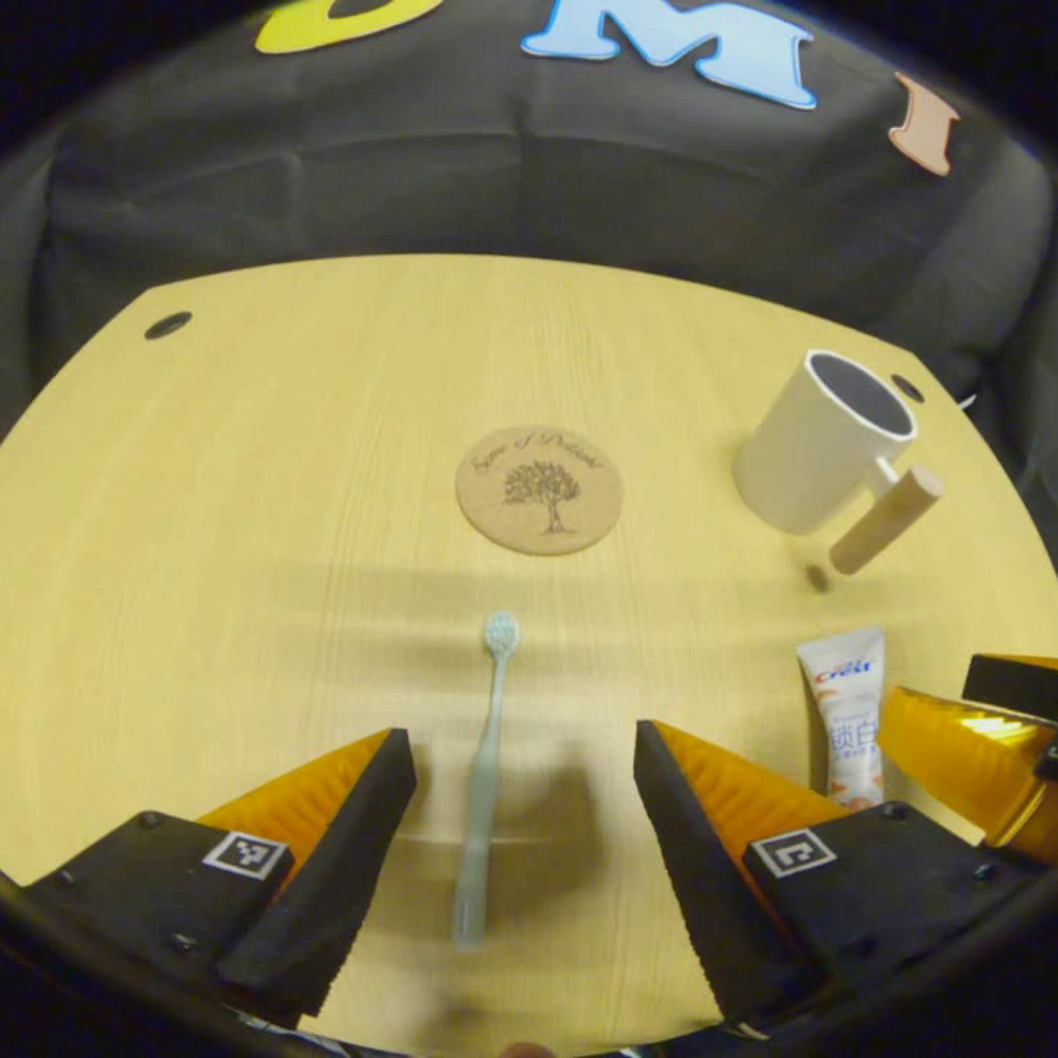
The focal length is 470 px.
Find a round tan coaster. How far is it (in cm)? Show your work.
Location: (535, 479)
Edge pixels: (456, 490), (622, 490)
Size in pixels = 622 − 456 = 166 px
Real size ≈ 10.1 cm
Distance = focal length × real size / size in pixels = 470 × 10.1 / 166 = 28.6 cm
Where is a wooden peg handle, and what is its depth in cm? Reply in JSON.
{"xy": [914, 490], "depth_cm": 17.4}
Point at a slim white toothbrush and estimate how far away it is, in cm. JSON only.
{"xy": [503, 629], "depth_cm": 22.5}
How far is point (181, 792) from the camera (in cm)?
15.2
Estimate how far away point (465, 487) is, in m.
0.271
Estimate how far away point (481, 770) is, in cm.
18.3
